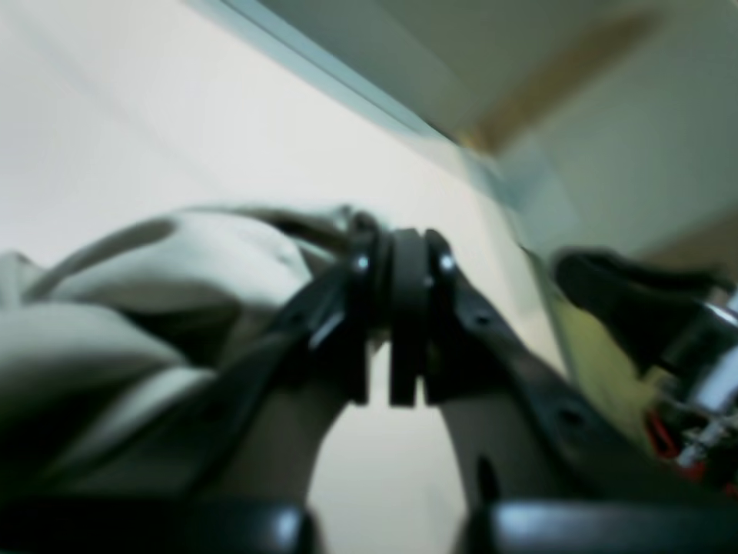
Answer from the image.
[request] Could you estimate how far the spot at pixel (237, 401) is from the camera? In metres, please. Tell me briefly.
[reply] About 0.065 m.
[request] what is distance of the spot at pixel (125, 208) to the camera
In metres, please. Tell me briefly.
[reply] 0.316 m or so.
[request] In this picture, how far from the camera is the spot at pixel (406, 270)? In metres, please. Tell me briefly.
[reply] 0.101 m.
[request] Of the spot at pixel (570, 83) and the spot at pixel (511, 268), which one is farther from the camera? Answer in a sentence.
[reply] It's the spot at pixel (570, 83).
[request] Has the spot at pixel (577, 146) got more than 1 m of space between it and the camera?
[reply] no
